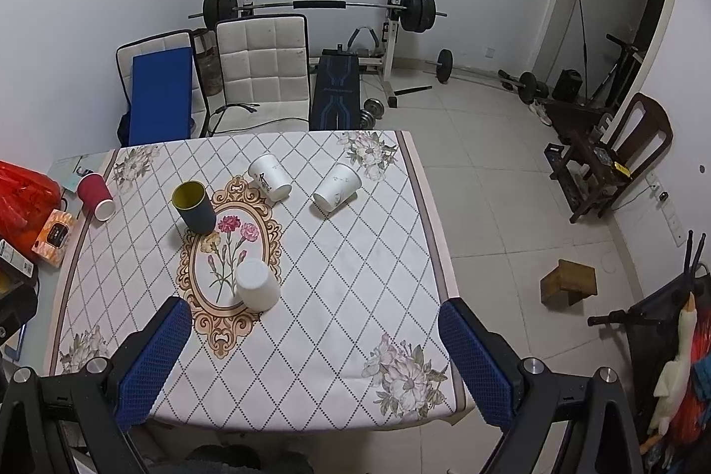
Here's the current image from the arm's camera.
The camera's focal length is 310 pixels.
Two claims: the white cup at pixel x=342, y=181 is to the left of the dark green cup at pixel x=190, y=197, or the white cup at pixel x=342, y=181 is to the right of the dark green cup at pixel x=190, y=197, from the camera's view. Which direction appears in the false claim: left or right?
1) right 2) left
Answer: 2
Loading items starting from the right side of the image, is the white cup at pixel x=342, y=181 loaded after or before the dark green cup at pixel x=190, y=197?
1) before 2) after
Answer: 1
